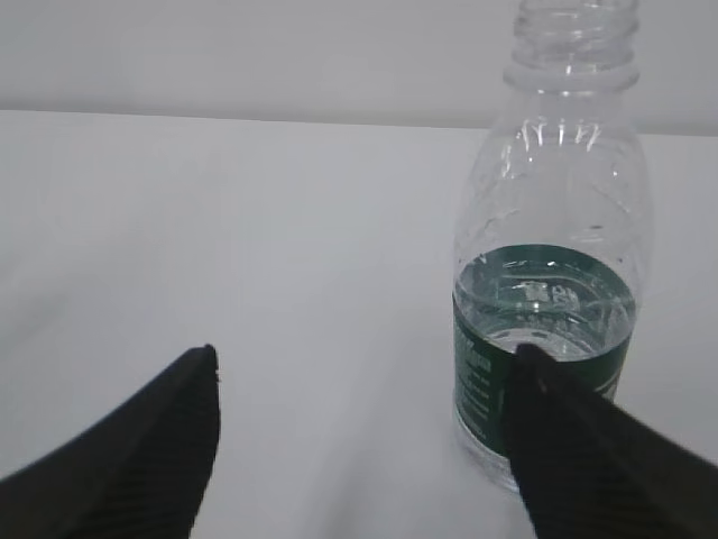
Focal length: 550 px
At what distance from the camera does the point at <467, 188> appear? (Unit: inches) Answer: 15.9 inches.
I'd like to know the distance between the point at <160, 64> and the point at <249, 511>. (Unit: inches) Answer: 18.6 inches.
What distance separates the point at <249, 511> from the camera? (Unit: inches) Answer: 8.6 inches.
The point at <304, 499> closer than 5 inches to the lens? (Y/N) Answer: N.
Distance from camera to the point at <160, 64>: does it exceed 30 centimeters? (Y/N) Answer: Y.
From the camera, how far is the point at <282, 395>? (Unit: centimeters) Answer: 26.4 centimeters.
